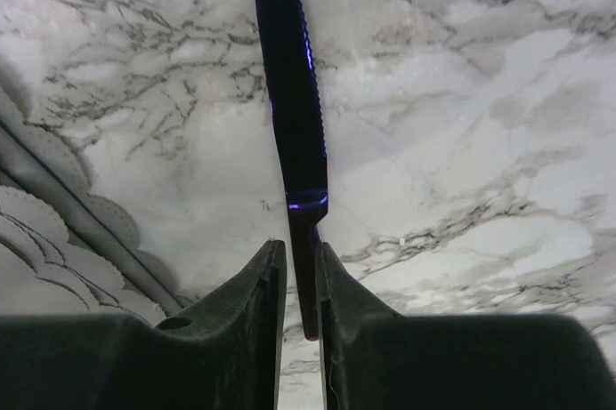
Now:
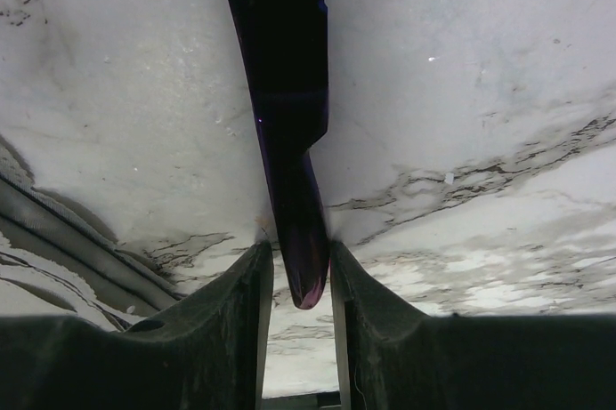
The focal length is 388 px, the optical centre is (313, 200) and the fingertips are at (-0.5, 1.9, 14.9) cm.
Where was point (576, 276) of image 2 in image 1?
[495, 309]
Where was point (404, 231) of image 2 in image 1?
[377, 277]
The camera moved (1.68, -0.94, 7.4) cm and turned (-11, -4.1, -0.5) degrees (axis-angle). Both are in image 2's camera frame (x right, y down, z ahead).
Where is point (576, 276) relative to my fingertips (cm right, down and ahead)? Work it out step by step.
In image 1: (495, 309)
Lens distortion: small
With the camera's turn undone = (495, 309) rotated by (11, 4.1, 0.5) degrees = (522, 236)
Parallax in x = 522 − 576 = -54 px
Pixels from centre = 522 − 313 = 209 px
Depth = (focal length × move right − pixels from centre × move ahead) / parallax = (388 × 1.68 − 209 × 7.4) / (-54) = (651.84 − 1546.6) / (-54) = -894.76 / (-54) = 16.6 cm
Right of the camera ≈ 11.4 cm
Down from the camera ≈ 3.3 cm
From the fingertips = (right, down, depth) − fingertips = (11.4, 3.3, 16.6) − (-0.5, 1.9, 14.9) = (11.9, 1.4, 1.7) cm
Is that point where the fingertips would close? no
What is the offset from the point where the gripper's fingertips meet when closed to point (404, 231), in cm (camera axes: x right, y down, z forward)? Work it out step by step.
In image 1: (377, 277)
Lens distortion: small
With the camera's turn undone = (377, 277) rotated by (11, 4.1, 0.5) degrees = (404, 203)
Parallax in y = 203 − 231 = -28 px
Pixels from centre = 203 − 200 = 3 px
Depth = (focal length × move down − pixels from centre × move ahead) / parallax = (388 × (-0.94) − 3 × 7.4) / (-28) = (-364.72 − 22.2) / (-28) = -386.92 / (-28) = 13.8 cm
Right of the camera = (x − centre x) × depth / focal length = (404 − 313) × 13.8 / 388 = 3.2 cm
Down from the camera = (y − centre y) × depth / focal length = (231 − 200) × 13.8 / 388 = 1.1 cm
From the fingertips = (right, down, depth) − fingertips = (3.2, 1.1, 13.8) − (-0.5, 1.9, 14.9) = (3.7, -0.8, -1.1) cm
Is that point where the fingertips would close? maybe
